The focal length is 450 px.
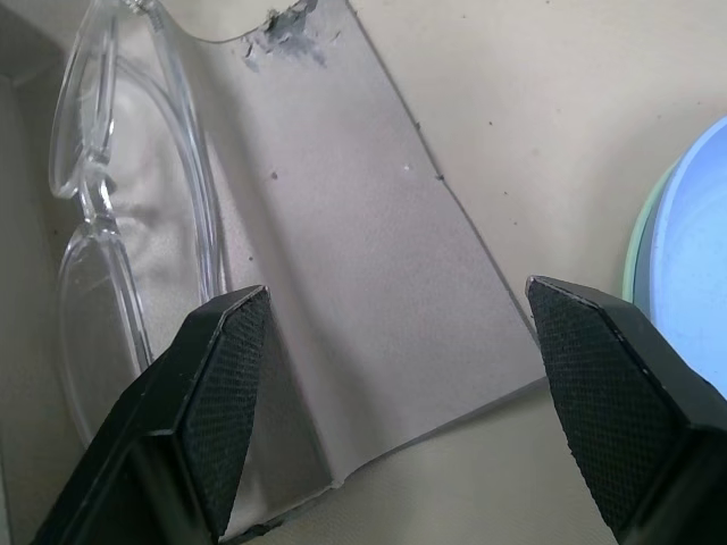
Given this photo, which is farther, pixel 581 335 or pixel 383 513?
pixel 383 513

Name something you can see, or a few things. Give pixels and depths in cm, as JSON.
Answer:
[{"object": "flat lid", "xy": [364, 260], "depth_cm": 13.5}]

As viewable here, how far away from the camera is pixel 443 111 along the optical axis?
0.547 ft

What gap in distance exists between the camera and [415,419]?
0.12 m

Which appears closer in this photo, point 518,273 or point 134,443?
point 134,443

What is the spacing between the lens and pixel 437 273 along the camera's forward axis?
135 mm

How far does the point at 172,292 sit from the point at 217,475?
6.2 centimetres

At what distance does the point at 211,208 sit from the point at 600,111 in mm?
155

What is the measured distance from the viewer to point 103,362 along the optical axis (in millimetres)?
116

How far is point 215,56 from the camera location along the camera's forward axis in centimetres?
16.2

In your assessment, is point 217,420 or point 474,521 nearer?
point 217,420

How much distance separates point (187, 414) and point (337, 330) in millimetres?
67

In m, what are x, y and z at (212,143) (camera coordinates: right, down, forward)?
(-0.041, -0.037, 0.127)

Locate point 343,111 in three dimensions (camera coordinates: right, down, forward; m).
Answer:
(-0.005, -0.057, 0.159)

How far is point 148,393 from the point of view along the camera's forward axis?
0.06 metres

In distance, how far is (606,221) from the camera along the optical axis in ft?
0.51

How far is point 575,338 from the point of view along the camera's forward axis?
81 mm

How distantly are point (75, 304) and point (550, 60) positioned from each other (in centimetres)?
19.8
